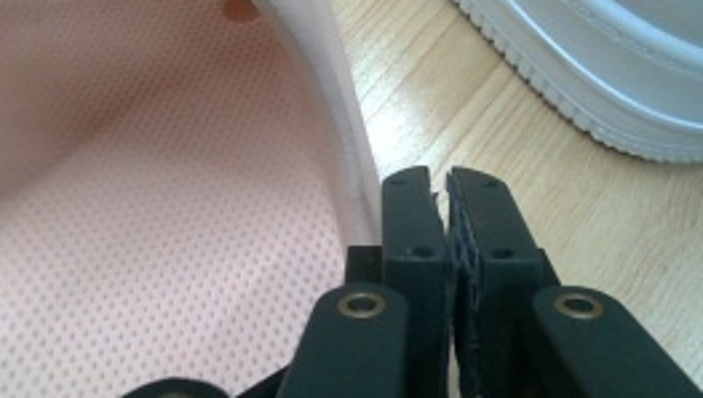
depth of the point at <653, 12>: 11.7 cm
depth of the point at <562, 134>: 15.3 cm
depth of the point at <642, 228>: 14.2 cm
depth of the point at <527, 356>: 7.4 cm
